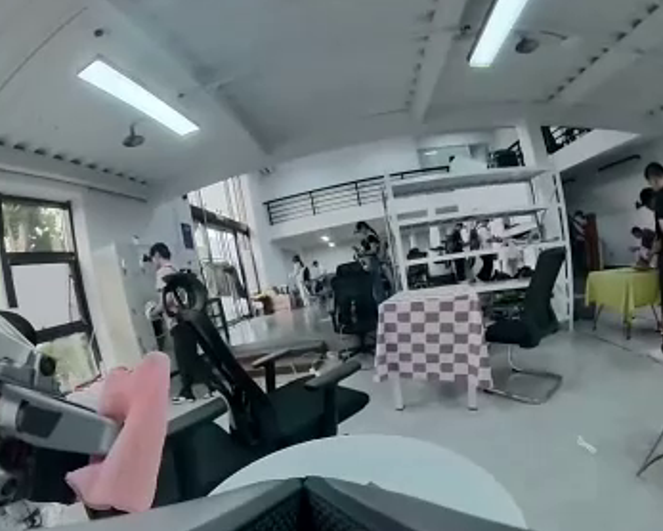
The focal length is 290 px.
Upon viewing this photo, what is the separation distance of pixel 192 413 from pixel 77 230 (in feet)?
11.625

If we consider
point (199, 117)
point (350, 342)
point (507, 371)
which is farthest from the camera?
point (350, 342)

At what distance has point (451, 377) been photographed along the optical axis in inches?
65.64

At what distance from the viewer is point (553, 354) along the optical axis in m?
2.266

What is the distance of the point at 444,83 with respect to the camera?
118.93 inches

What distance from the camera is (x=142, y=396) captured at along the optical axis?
0.146 metres

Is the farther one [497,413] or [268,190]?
[268,190]

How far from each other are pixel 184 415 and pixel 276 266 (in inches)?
189.35

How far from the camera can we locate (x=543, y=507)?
2.457 feet

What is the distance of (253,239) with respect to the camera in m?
5.362

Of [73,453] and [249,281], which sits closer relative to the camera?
[73,453]

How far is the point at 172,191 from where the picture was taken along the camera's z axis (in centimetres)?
407.0

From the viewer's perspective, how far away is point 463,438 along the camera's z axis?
1.345m

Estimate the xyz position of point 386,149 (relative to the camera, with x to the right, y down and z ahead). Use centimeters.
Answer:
(95.8, -202.0, 505.1)

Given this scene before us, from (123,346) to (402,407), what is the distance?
9.761ft

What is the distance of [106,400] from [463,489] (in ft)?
1.511

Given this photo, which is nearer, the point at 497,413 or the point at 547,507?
the point at 547,507

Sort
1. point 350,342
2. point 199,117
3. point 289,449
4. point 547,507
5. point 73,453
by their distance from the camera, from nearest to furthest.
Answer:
point 73,453 → point 289,449 → point 547,507 → point 199,117 → point 350,342

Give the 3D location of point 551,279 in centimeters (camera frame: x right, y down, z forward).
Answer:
(141.7, 2.6, 166.0)

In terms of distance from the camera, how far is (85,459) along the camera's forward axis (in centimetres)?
12.0

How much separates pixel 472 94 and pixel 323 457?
4.097m

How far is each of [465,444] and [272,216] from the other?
4768 mm

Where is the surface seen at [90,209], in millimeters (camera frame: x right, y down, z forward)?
(-2854, -837, 2907)
